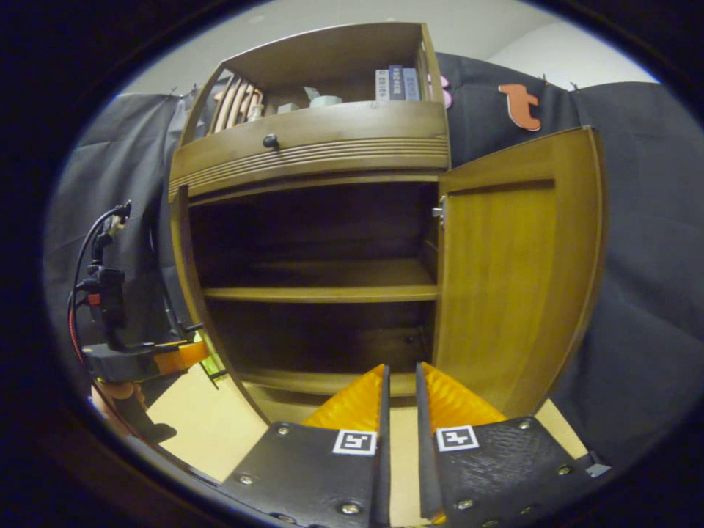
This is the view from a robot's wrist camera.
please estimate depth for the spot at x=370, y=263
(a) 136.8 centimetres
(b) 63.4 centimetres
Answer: (b)
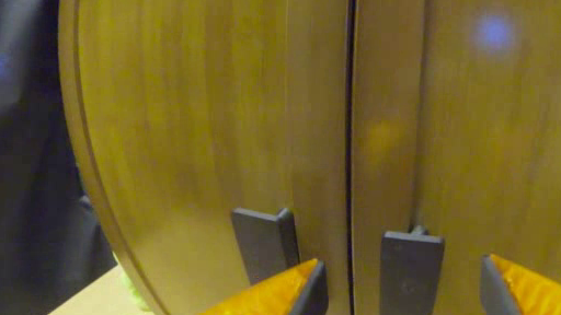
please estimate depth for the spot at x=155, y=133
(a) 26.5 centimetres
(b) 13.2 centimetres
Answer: (a)
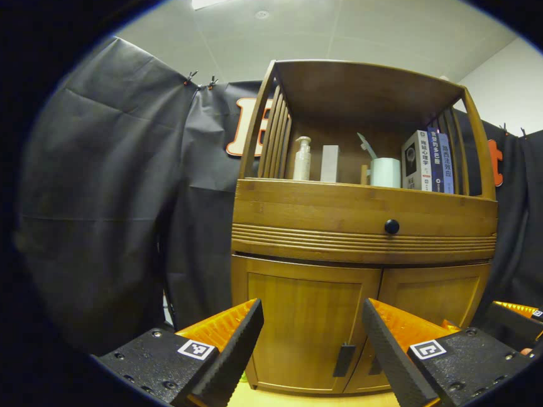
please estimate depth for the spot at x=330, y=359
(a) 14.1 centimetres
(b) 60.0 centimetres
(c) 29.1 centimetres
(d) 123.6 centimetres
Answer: (c)
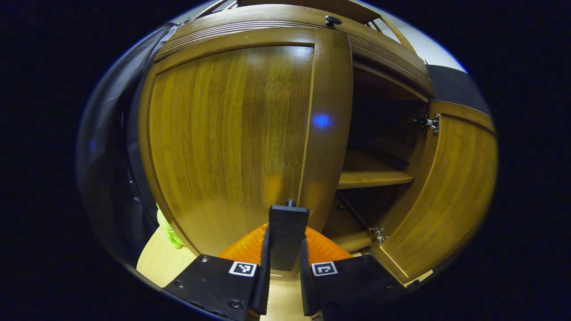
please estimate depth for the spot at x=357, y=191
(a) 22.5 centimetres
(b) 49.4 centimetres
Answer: (b)
